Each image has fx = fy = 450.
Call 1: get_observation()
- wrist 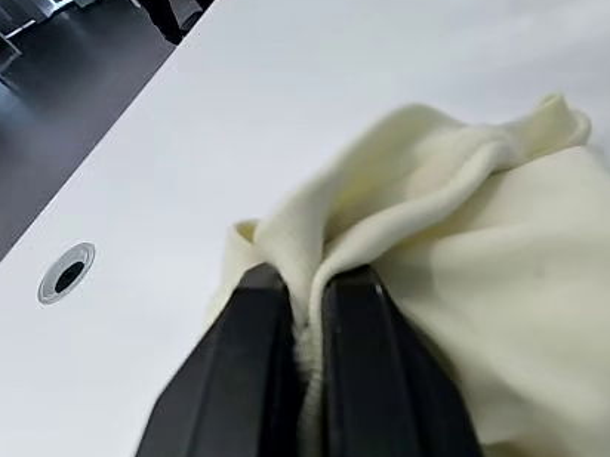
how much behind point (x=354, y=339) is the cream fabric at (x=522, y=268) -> ~27 mm
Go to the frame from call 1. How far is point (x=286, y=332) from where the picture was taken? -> ~69 mm
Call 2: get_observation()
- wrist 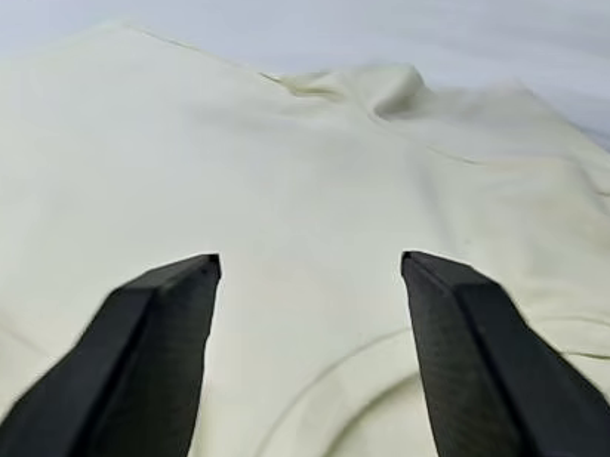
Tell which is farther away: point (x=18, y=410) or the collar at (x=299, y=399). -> The collar at (x=299, y=399)
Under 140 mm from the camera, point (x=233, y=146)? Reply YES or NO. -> NO
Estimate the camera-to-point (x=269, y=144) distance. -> ~276 mm
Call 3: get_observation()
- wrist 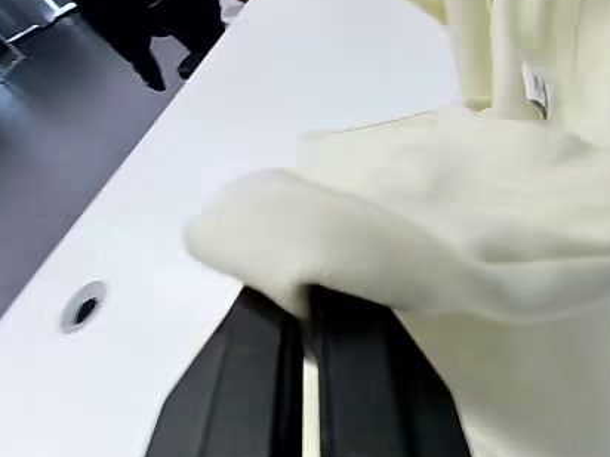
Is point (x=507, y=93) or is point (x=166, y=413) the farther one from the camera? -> Point (x=507, y=93)
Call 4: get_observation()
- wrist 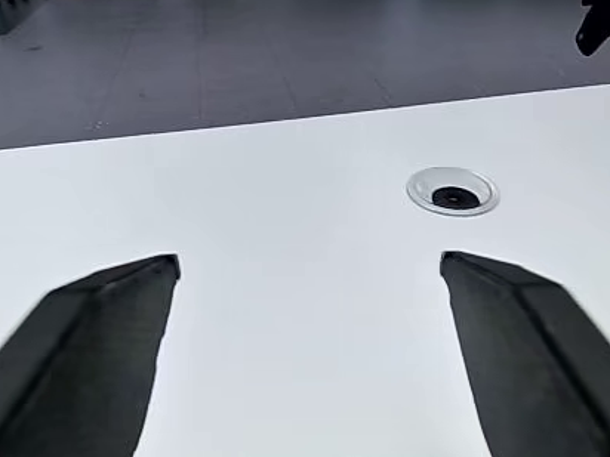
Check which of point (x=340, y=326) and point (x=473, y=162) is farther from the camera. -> Point (x=473, y=162)
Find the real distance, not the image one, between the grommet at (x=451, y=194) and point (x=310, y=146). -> ~133 mm
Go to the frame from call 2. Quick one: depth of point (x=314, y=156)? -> ~263 mm
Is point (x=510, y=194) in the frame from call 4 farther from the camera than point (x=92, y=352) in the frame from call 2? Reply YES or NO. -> YES
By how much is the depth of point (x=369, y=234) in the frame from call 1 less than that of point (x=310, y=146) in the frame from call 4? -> 307 mm
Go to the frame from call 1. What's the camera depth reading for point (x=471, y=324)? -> ~85 mm
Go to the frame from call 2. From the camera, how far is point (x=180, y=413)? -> ~76 mm
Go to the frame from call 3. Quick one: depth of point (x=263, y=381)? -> ~61 mm
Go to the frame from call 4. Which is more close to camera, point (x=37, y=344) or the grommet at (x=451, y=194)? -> Point (x=37, y=344)
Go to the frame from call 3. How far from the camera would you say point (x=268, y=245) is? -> ~74 mm
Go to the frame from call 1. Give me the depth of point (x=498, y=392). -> ~77 mm
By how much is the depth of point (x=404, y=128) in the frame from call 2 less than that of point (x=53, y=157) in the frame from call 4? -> 118 mm
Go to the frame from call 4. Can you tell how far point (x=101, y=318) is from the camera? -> ~72 mm
